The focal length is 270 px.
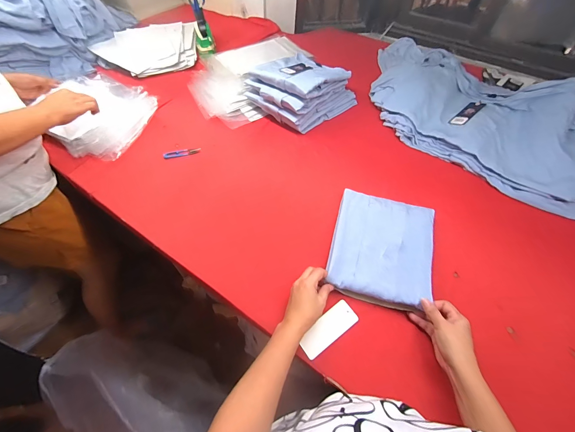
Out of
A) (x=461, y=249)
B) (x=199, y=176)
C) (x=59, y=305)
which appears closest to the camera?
(x=461, y=249)

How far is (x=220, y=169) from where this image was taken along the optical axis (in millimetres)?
781

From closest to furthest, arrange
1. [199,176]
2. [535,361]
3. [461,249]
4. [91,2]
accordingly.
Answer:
[535,361] < [461,249] < [199,176] < [91,2]

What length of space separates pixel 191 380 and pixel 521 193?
117.8 centimetres

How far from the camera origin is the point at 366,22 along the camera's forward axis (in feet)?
4.567

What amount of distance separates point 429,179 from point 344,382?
1.740ft

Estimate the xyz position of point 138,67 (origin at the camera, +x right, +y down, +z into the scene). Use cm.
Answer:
(-58.0, -57.7, 101.7)

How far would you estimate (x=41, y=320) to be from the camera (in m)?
1.169

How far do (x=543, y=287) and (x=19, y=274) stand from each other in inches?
63.41

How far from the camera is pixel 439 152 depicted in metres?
0.766

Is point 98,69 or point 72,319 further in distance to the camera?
point 72,319

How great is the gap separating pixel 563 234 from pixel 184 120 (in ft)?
3.316

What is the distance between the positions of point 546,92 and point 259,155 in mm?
795

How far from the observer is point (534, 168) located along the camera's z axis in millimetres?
687

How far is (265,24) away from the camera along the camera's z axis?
1.251 m

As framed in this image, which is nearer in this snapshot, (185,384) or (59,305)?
(185,384)

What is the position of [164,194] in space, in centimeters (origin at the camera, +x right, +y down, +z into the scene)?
(-33.1, -6.0, 71.9)

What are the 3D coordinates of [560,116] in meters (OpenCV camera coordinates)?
(0.692, -0.254, 0.720)

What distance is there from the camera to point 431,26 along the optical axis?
4.402ft

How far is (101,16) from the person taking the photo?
3.448 ft

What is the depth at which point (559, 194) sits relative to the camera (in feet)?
2.123

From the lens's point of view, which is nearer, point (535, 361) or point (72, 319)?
point (535, 361)

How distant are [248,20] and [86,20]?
0.676 m
